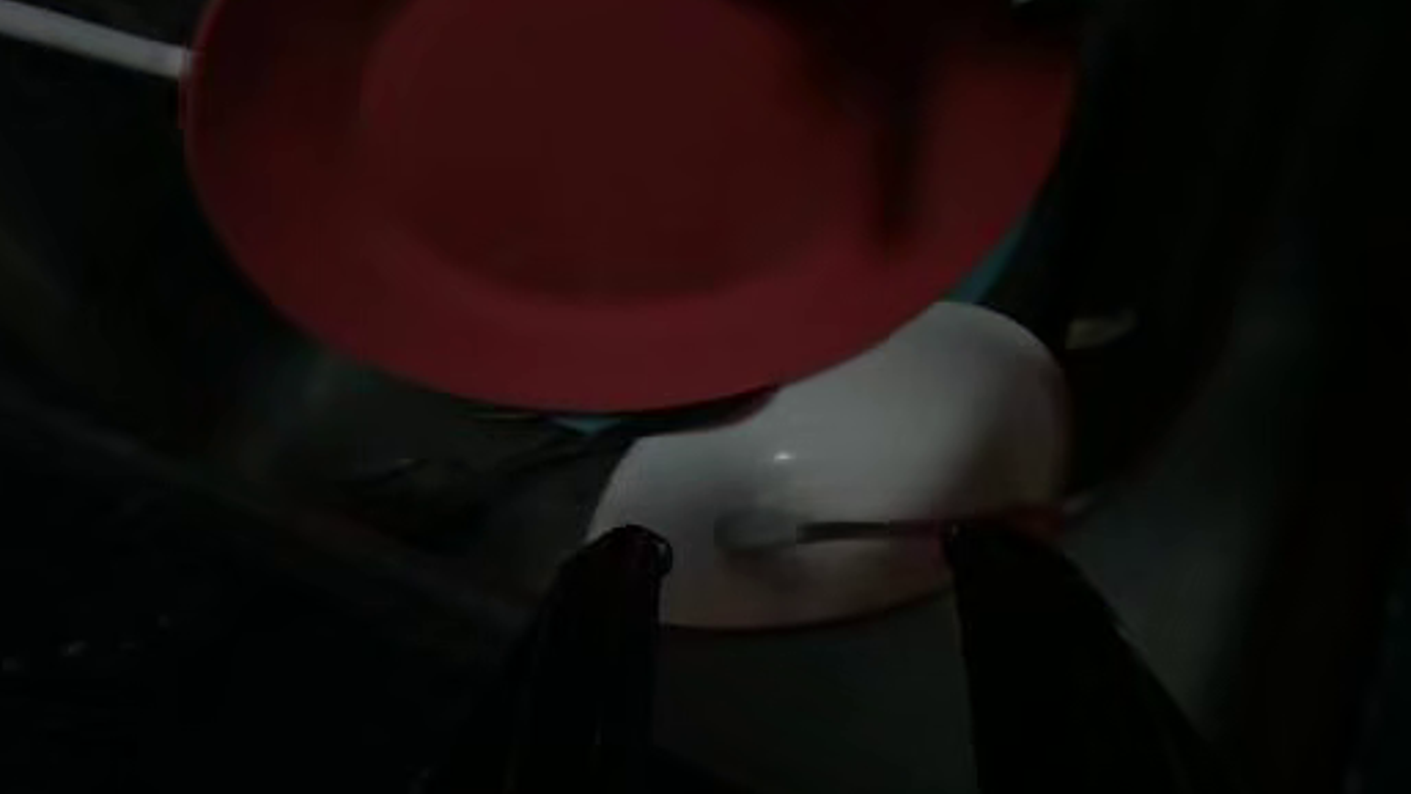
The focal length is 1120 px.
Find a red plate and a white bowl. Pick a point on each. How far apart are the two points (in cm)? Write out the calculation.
Red plate: at (635, 138), depth ≈ 28.4 cm
White bowl: at (852, 479), depth ≈ 31.6 cm
Gap in the image plane ≈ 10.6 cm
Depth gap = 31.6 − 28.4 = 3.2 cm
Straight-line distance = √(gap in the image plane² + depth gap²) = √(10.6² + 3.2²) = 11.1 cm
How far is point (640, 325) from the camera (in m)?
0.334
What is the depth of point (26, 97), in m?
0.329
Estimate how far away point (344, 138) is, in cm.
26.0
